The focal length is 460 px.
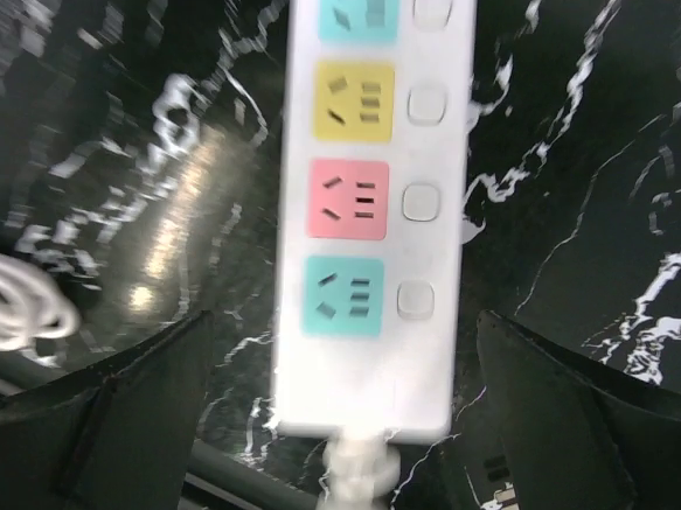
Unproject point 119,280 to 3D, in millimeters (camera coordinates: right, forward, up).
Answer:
(-134, 280, -16)

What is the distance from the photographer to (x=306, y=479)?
0.973 ft

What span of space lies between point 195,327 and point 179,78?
0.177 m

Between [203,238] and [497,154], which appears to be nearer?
[497,154]

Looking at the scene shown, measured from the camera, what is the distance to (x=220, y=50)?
250mm

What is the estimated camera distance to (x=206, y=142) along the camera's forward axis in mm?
260

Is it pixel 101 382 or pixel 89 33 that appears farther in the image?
pixel 89 33

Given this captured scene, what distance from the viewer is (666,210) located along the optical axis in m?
0.248

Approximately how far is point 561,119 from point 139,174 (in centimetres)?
23.8

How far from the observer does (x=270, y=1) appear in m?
0.244

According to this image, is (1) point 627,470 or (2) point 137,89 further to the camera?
(2) point 137,89

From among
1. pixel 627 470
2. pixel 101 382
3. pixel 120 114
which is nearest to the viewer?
pixel 627 470

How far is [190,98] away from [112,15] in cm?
6.0

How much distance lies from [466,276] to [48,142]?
254mm

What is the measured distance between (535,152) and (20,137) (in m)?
0.293

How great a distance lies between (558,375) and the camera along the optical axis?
0.292ft

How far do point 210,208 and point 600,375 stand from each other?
0.738 ft

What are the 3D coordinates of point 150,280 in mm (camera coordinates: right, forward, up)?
(-115, 279, -16)

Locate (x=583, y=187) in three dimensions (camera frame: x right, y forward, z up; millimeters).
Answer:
(134, 249, 37)

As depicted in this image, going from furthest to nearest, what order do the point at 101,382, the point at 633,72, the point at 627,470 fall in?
1. the point at 633,72
2. the point at 101,382
3. the point at 627,470

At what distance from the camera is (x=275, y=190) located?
0.861 ft

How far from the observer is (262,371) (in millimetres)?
284

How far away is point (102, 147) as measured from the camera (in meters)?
0.265
